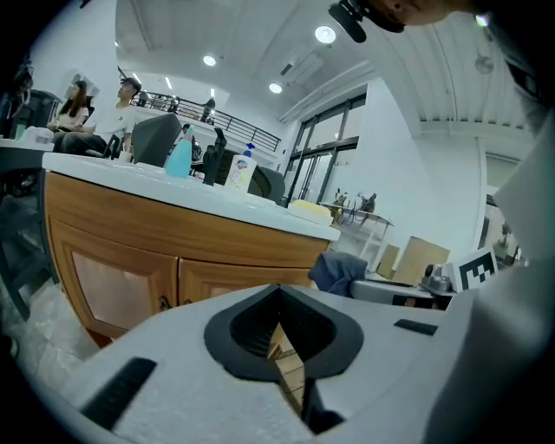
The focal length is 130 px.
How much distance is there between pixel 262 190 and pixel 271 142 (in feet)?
19.66

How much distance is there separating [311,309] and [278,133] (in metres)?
6.95

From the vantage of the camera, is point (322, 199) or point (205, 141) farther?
point (205, 141)

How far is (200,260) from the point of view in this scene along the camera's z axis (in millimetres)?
175

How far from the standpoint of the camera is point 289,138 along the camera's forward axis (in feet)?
17.27

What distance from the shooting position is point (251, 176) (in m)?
0.49

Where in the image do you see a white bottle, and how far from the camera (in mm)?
(241, 169), 454 mm

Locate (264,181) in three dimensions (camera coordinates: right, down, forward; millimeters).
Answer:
(-85, -241, 803)

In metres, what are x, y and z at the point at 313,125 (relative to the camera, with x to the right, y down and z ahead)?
(1.422, -3.754, 4.442)

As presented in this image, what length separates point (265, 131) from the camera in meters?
5.40

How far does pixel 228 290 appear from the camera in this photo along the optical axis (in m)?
0.21

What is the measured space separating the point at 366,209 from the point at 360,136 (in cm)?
223.3

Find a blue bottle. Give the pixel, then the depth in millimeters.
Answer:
[179,159], 351 millimeters

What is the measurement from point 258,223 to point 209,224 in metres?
0.07

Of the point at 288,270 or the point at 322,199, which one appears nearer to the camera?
the point at 288,270

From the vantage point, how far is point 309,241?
0.25 metres

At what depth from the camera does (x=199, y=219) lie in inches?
6.28

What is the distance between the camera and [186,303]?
6.94 inches

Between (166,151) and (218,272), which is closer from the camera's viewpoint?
(218,272)
